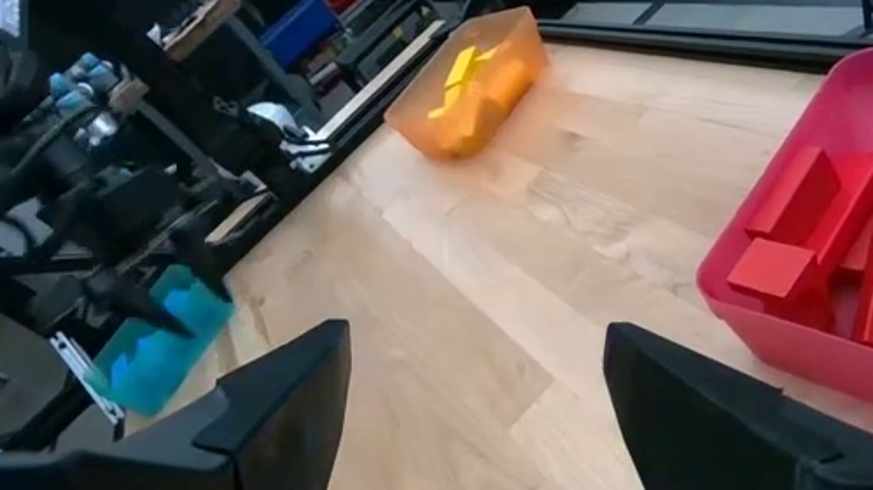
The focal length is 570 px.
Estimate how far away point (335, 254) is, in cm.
67.6
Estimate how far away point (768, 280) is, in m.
0.268
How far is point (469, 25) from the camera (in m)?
0.736
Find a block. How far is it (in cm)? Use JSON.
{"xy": [800, 196], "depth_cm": 29.5}
